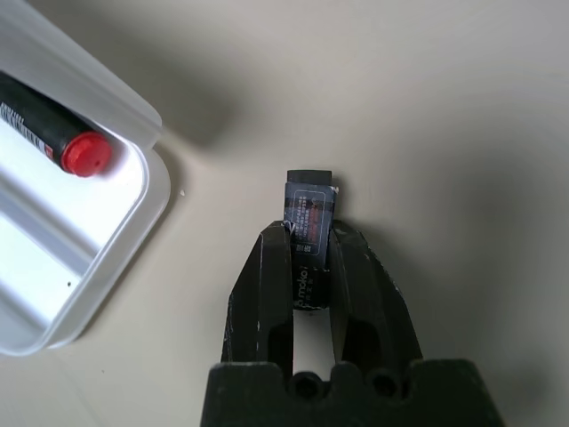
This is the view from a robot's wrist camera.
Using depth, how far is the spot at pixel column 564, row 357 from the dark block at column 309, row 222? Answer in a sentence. The distance separating the spot at pixel column 564, row 357 and the dark block at column 309, row 222 is roughly 3.5 inches.
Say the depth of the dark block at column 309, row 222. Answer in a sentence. Looking through the camera, the dark block at column 309, row 222 is about 4.4 inches away.
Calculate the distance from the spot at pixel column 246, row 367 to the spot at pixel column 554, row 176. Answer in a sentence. The real-world distance between the spot at pixel column 246, row 367 and the spot at pixel column 554, row 176 is approximately 4.4 inches.
